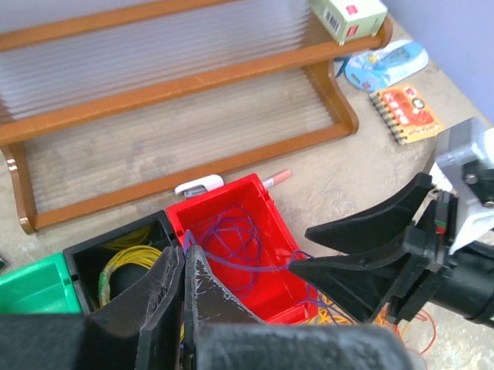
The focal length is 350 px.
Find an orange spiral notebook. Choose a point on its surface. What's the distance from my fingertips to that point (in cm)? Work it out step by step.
Where the fingertips would meet: at (185, 254), depth ≈ 14.8 cm
Orange spiral notebook: at (414, 124), depth ≈ 54.4 cm
Forward = object depth − fingertip depth = 54.4 − 14.8 = 39.6 cm
Right of the fingertips ≈ 34.4 cm
Down from the fingertips ≈ -13.8 cm
Total distance = √(forward² + right² + down²) = √(39.6² + 34.4² + (-13.8)²) = 54.2 cm
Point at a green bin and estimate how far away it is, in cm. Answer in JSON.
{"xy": [34, 289], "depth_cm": 40.6}
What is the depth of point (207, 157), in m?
0.517
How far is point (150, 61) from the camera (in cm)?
47.8
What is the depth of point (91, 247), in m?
0.379
